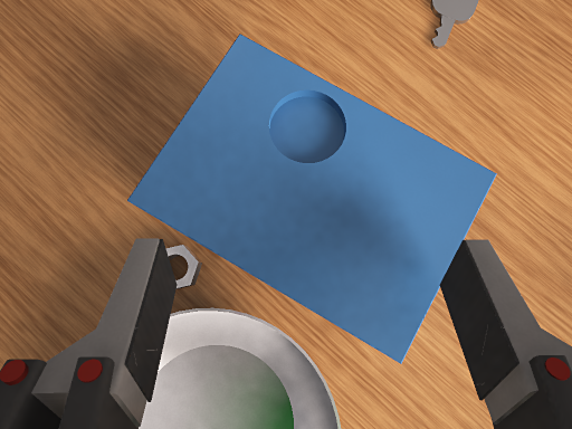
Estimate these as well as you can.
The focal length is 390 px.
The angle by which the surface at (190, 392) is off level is 0 degrees.
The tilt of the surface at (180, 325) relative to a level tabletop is 56 degrees.
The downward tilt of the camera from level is 80 degrees.
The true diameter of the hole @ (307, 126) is 0.028 meters.
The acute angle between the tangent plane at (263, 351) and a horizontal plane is 43 degrees.
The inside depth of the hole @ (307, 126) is 0.005 meters.
